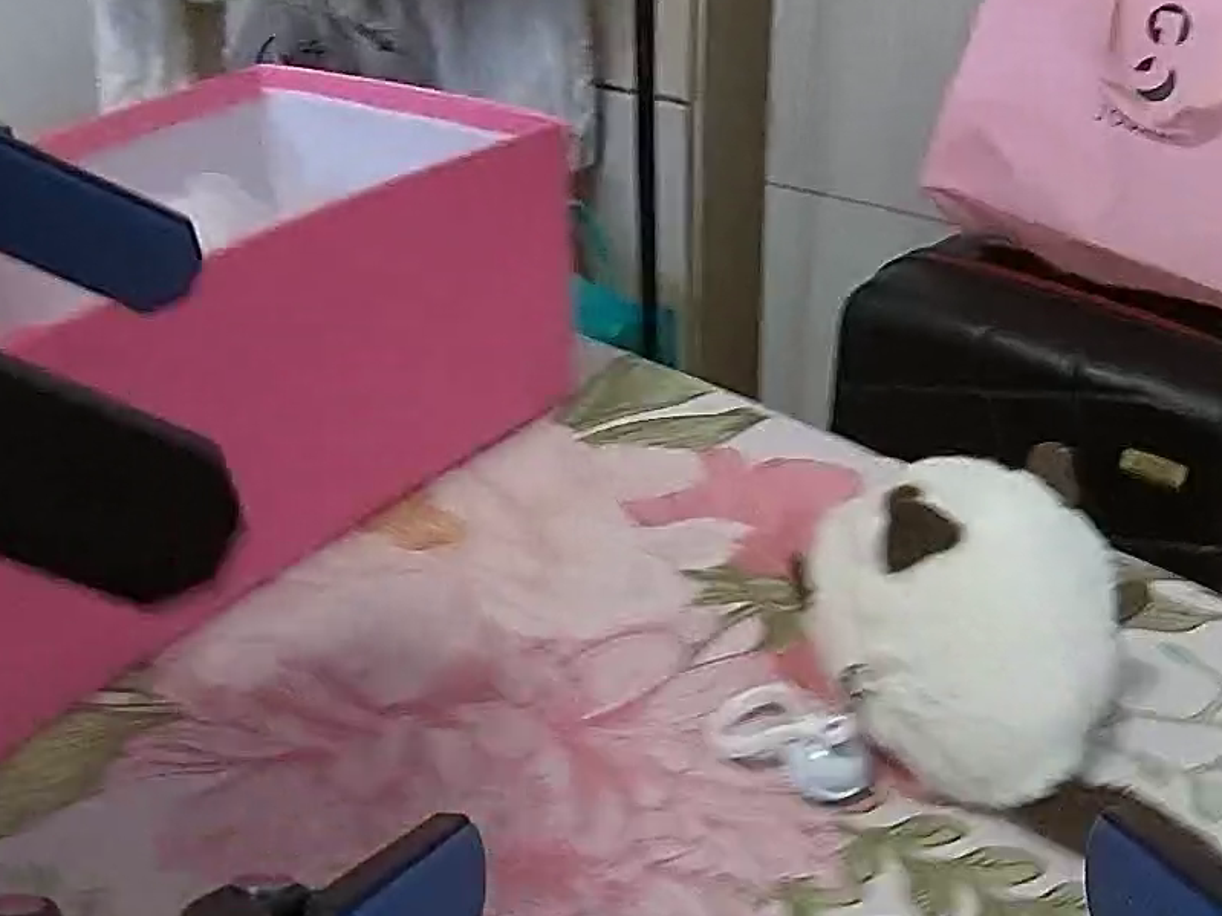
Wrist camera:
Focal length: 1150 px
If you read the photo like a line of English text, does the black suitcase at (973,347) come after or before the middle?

After

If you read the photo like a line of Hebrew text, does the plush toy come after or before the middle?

Before

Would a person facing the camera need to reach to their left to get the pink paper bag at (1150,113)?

Yes

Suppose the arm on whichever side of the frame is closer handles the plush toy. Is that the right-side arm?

Yes

